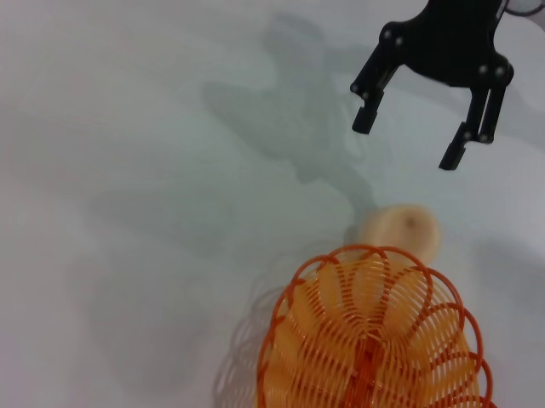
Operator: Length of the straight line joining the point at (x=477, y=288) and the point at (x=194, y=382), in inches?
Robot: 9.3
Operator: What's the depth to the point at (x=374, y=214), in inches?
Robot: 16.1
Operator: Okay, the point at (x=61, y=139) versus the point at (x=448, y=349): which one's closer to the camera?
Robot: point at (x=448, y=349)
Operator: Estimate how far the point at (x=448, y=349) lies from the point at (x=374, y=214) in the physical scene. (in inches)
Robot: 4.9
